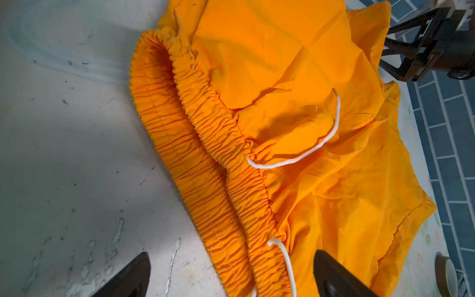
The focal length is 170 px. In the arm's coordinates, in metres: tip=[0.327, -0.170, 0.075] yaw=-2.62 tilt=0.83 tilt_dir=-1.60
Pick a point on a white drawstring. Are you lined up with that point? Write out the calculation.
White drawstring: pixel (291, 161)
Going straight down, the gripper lands at: (194, 237)
Error right in the image: about 0.089 m
Error up in the image: about 0.067 m
Image right, in the arm's axes = (cos(yaw), sin(yaw)) = (cos(-2.62), sin(-2.62)) = (-0.867, -0.498)
Image up, in the arm's axes = (-sin(yaw), cos(yaw)) = (0.498, -0.867)
Move = error right * image right + error up * image up = 0.089 * (-0.867, -0.498) + 0.067 * (0.498, -0.867) = (-0.044, -0.102) m
New position = tip + move = (0.327, -0.170) + (-0.044, -0.102) = (0.283, -0.272) m
Length of the move = sqrt((-0.044)^2 + (-0.102)^2) = 0.111 m
Lined up (within 0.02 m)? 0.111 >= 0.02, so no
